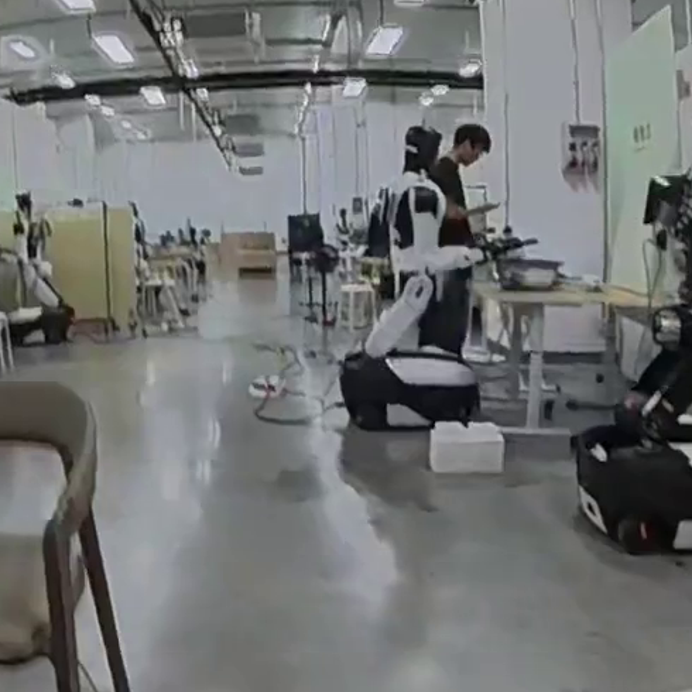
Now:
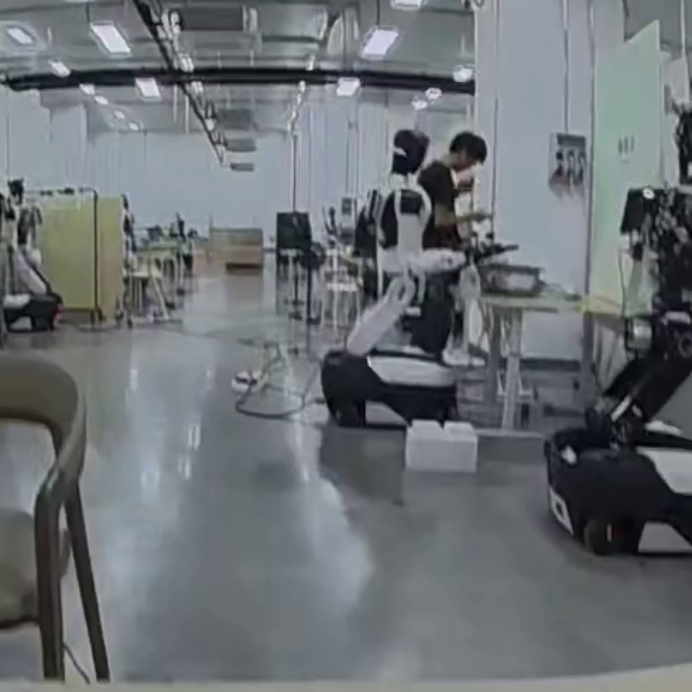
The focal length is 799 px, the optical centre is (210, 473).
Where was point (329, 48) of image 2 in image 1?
[333, 49]
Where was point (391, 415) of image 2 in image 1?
[414, 417]
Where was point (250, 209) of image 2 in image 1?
[261, 213]
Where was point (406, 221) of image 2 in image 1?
[421, 219]
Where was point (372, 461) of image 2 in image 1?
[395, 464]
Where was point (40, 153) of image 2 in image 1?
[47, 165]
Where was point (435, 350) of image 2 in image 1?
[455, 349]
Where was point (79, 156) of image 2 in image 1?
[87, 166]
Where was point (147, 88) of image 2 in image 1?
[153, 96]
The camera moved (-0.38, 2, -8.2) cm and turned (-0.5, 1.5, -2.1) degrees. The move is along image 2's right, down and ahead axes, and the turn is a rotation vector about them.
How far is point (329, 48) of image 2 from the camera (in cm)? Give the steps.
In image 1: (333, 49)
Lens distortion: too large to triangulate
Depth ≈ 710.4 cm
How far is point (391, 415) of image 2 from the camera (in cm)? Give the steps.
In image 1: (414, 417)
Lens distortion: small
Without the rotation = (414, 417) rotated by (0.5, -1.5, 2.1) degrees = (394, 417)
Disparity in x = 394 - 391 = 3 px, too small to triangulate
Depth ≈ 399.5 cm
